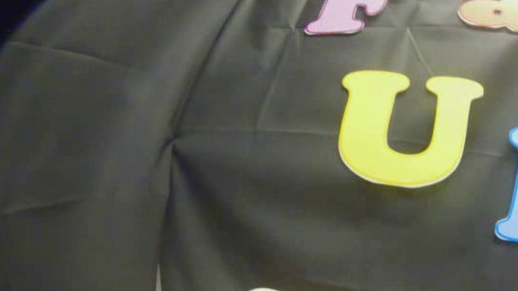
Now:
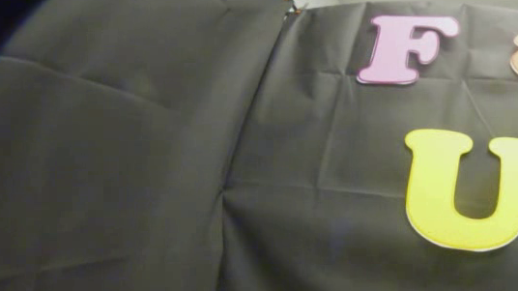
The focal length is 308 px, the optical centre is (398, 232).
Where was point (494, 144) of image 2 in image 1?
[432, 83]
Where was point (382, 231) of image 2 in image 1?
[316, 169]
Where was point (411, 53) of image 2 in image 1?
[359, 6]
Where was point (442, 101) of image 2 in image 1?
[384, 46]
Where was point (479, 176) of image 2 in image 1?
[415, 113]
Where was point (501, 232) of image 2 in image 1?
[434, 168]
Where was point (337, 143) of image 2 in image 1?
[280, 90]
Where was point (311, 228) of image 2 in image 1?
[249, 170]
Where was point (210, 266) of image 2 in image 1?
[156, 210]
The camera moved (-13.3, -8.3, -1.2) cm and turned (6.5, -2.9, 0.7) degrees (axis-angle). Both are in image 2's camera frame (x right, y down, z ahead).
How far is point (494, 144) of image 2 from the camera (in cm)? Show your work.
In image 1: (432, 83)
Lens distortion: too large to triangulate
Depth by eye ≈ 76.2 cm
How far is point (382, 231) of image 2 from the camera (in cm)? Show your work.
In image 1: (316, 169)
Lens distortion: too large to triangulate
Depth by eye ≈ 77.5 cm
